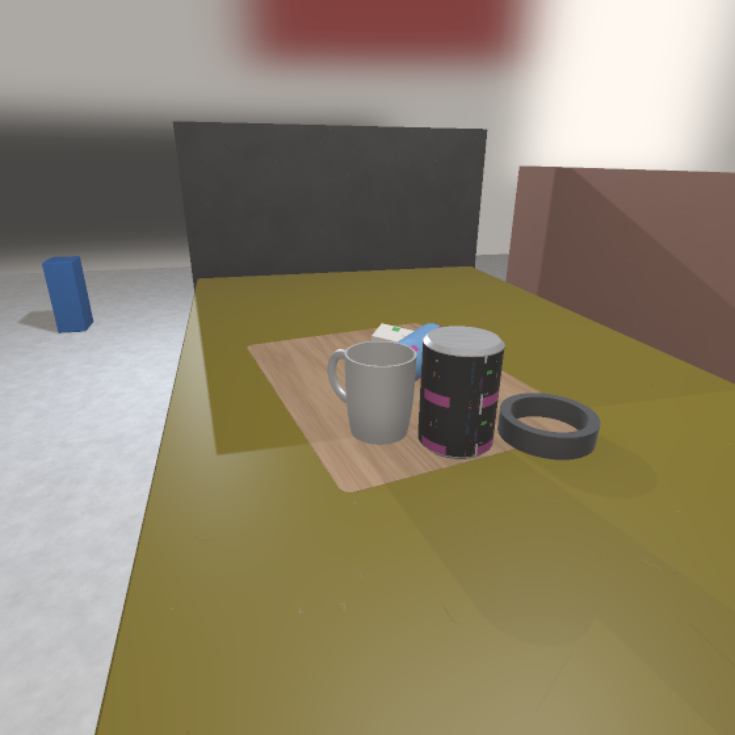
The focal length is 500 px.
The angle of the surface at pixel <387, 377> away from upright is 0°.
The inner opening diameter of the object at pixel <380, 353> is 66 mm.
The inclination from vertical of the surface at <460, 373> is 0°.
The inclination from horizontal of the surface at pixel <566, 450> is 90°.
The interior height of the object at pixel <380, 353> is 77 mm.
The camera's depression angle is 23°.
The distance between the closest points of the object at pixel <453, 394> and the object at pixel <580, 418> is 12 mm.
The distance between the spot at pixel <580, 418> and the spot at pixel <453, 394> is 165 mm.
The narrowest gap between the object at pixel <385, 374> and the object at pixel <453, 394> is 6 mm.
